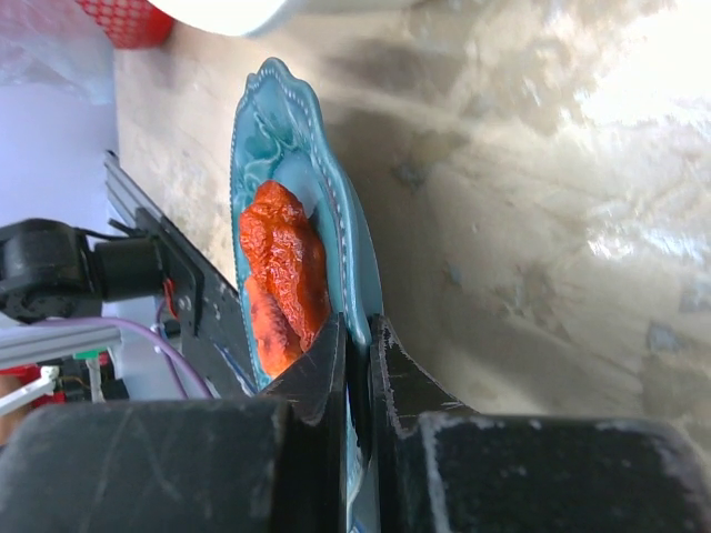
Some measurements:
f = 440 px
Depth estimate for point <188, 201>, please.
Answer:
About 415 millimetres
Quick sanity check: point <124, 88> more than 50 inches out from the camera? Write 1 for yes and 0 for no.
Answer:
0
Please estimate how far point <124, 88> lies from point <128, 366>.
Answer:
About 458 millimetres
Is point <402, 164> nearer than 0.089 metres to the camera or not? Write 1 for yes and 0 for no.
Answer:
0
